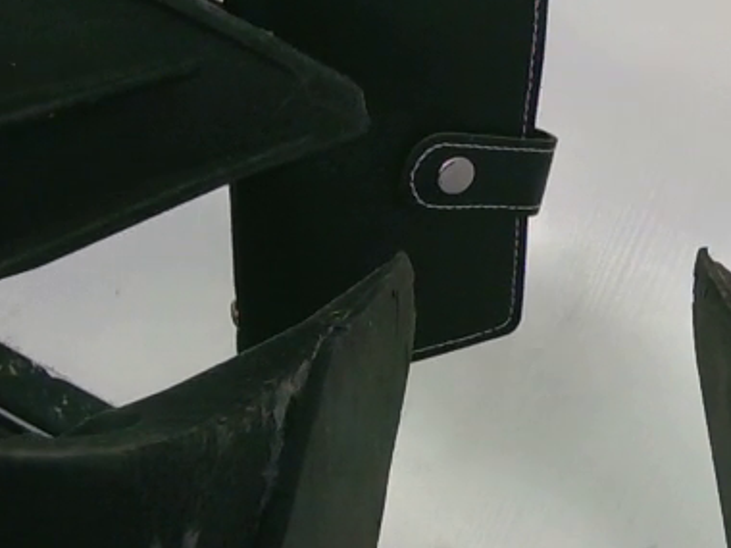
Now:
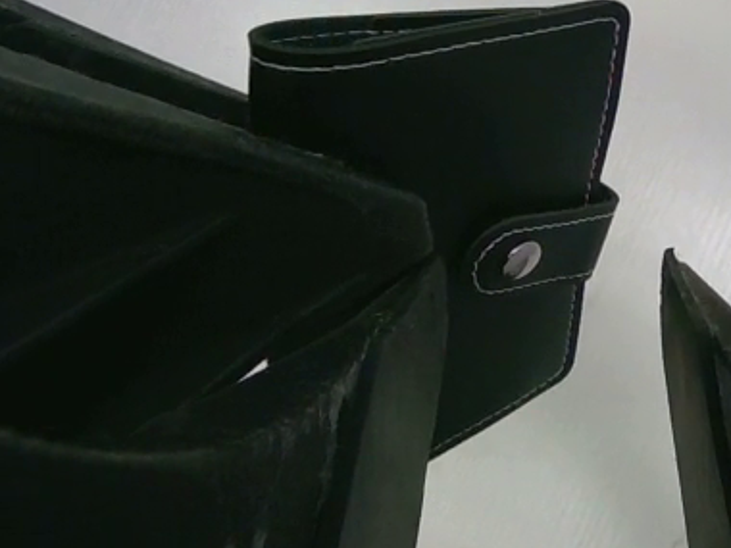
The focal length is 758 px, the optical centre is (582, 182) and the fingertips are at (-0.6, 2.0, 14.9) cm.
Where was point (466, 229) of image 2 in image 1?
[404, 140]
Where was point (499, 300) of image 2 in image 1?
[438, 218]
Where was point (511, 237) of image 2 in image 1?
[443, 150]
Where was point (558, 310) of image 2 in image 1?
[501, 246]
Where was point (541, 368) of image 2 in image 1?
[486, 311]
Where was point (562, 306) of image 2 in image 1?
[505, 242]
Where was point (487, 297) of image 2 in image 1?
[426, 211]
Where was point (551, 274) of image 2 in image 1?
[490, 200]
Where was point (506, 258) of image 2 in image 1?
[440, 169]
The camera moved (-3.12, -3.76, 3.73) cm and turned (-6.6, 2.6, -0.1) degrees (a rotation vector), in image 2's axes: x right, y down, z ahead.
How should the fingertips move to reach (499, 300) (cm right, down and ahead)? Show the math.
In image 1: (438, 218)
Lens distortion: small
Corrected for the turn = (438, 218) rotated by (6.6, -2.6, 0.1) degrees = (402, 130)
Shift in y = 130 − 300 = -170 px
Pixels from centre = 130 − 182 = -52 px
Depth = (focal length × move down − pixels from centre × move ahead) / shift = (758 × (-3.76) − (-52) × 3.73) / (-170) = (-2850.08 − (-193.96)) / (-170) = -2656.12 / (-170) = 15.6 cm
Right of the camera = (x − centre x) × depth / focal length = (499 − 582) × 15.6 / 758 = -1.7 cm
Down from the camera = (y − centre y) × depth / focal length = (300 − 182) × 15.6 / 758 = 2.4 cm
From the fingertips = (right, down, depth) − fingertips = (-1.7, 2.4, 15.6) − (-0.6, 2.0, 14.9) = (-1.1, 0.4, 0.7) cm
Between the fingers? yes
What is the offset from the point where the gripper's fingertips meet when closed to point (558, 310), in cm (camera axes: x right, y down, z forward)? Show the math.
In image 1: (501, 246)
Lens distortion: small
Corrected for the turn = (501, 246) rotated by (6.6, -2.6, 0.1) degrees = (466, 158)
Shift in y = 158 − 310 = -152 px
Pixels from centre = 158 − 182 = -24 px
Depth = (focal length × move down − pixels from centre × move ahead) / shift = (758 × (-3.76) − (-24) × 3.73) / (-152) = (-2850.08 − (-89.52)) / (-152) = -2760.56 / (-152) = 18.2 cm
Right of the camera = (x − centre x) × depth / focal length = (558 − 582) × 18.2 / 758 = -0.6 cm
Down from the camera = (y − centre y) × depth / focal length = (310 − 182) × 18.2 / 758 = 3.1 cm
From the fingertips = (right, down, depth) − fingertips = (-0.6, 3.1, 18.2) − (-0.6, 2.0, 14.9) = (0.0, 1.1, 3.3) cm
Between the fingers? no
